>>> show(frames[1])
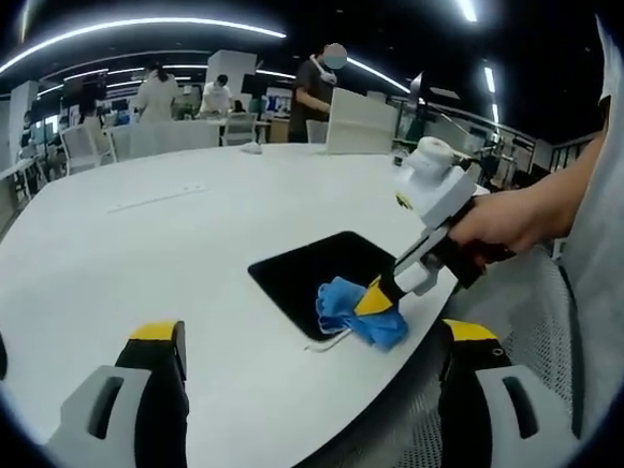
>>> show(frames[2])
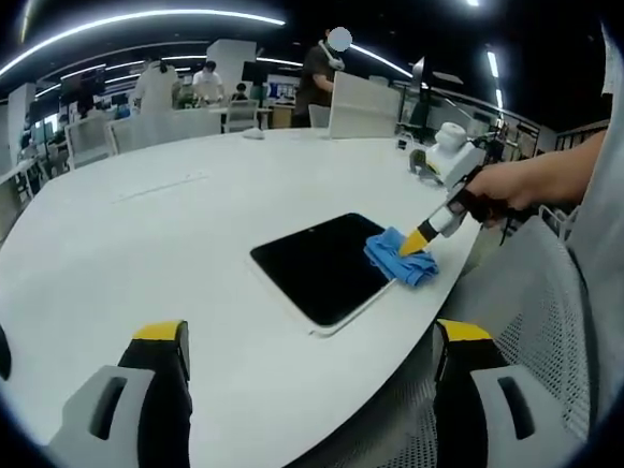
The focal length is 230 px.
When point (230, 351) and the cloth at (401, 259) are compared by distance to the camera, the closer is point (230, 351).
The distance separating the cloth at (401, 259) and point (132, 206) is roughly 56.5 cm.
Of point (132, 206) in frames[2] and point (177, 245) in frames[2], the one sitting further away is point (132, 206) in frames[2].
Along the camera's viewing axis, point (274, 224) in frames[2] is 39.4 cm out.
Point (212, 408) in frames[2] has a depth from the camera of 14.1 cm.
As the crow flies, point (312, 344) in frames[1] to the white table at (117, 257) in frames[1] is 35.8 cm.
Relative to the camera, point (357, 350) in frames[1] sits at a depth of 23.1 cm.
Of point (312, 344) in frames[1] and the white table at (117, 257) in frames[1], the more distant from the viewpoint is the white table at (117, 257) in frames[1].
